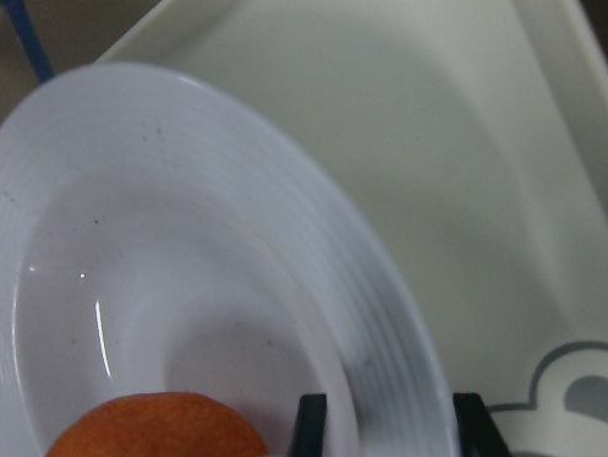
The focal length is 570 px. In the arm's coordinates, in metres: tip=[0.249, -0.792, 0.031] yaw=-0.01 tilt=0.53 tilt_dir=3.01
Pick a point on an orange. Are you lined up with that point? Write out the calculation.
Orange: at (141, 442)
Where the gripper would land: (388, 428)
Gap right in the picture ≈ -0.059 m
Gap up in the picture ≈ -0.003 m
Picture right, in the arm's axes = (cos(yaw), sin(yaw)) = (cos(-0.01), sin(-0.01)) = (1.000, -0.010)
Picture up, in the arm's axes = (-sin(yaw), cos(yaw)) = (0.010, 1.000)
Move = gap right * picture right + gap up * picture up = -0.059 * (1.000, -0.010) + (-0.003) * (0.010, 1.000) = (-0.059, -0.002) m
Target = tip + move = (0.249, -0.792) + (-0.059, -0.002) = (0.190, -0.794) m
Length of the move = sqrt((-0.059)^2 + (-0.002)^2) = 0.059 m
Lined up (within 0.02 m)? 0.059 >= 0.02, so no
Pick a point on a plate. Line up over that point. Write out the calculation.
Plate: at (157, 244)
Where the gripper would land: (388, 428)
Gap right in the picture ≈ -0.091 m
Gap up in the picture ≈ 0.050 m
Picture right, in the arm's axes = (cos(yaw), sin(yaw)) = (cos(-0.01), sin(-0.01)) = (1.000, -0.010)
Picture up, in the arm's axes = (-sin(yaw), cos(yaw)) = (0.010, 1.000)
Move = gap right * picture right + gap up * picture up = -0.091 * (1.000, -0.010) + 0.050 * (0.010, 1.000) = (-0.090, 0.051) m
Target = tip + move = (0.249, -0.792) + (-0.090, 0.051) = (0.159, -0.741) m
Length of the move = sqrt((-0.090)^2 + 0.051^2) = 0.103 m
Lined up already (within 0.02 m)? 0.103 >= 0.02, so no
